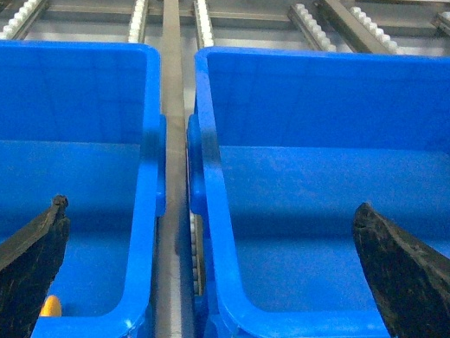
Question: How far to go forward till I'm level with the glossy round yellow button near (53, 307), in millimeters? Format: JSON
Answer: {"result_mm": 121}

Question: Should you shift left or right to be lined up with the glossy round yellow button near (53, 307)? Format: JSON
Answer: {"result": "left"}

